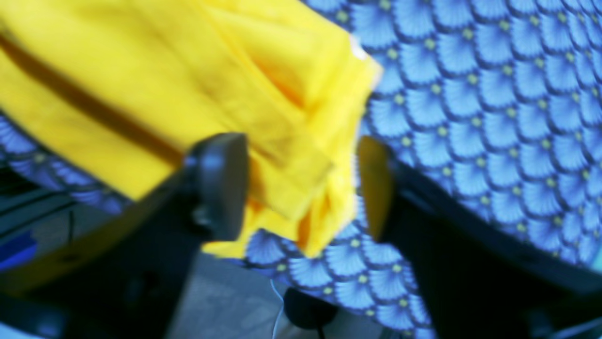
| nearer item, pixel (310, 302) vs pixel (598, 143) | Pixel (598, 143) |
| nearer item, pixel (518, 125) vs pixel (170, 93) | Pixel (170, 93) |
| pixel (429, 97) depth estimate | 17cm |
